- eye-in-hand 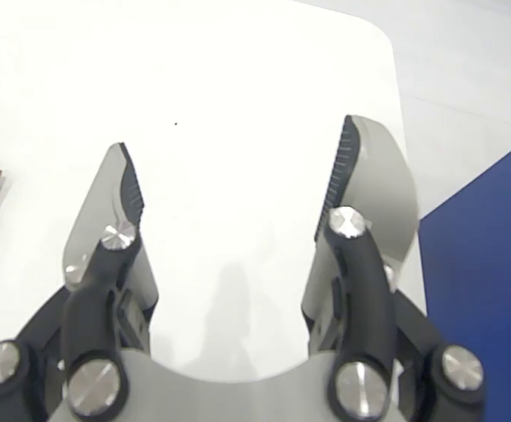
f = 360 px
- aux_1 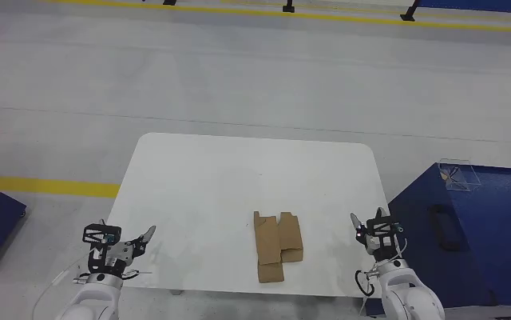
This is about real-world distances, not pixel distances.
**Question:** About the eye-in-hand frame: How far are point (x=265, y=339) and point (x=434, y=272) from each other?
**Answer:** roughly 18 cm

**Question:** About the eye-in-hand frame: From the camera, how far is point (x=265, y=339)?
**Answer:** It's about 27 cm away.

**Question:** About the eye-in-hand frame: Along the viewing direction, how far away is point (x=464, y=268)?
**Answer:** 33 cm.

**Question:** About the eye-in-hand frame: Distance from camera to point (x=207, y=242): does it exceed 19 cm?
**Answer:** Yes

